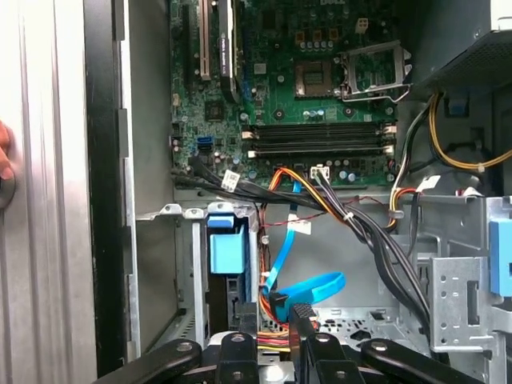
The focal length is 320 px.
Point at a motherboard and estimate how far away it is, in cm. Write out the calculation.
Pixel: (289, 83)
Edge pixels: (173, 94), (396, 94)
Span in the image = 396 - 173 = 223 px
Actual span ≈ 23.6 cm
Depth = focal length × actual span / span in the image = 320 × 23.6 / 223 = 33.9 cm
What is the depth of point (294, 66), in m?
0.345
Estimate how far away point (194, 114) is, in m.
0.353
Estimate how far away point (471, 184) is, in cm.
34.0
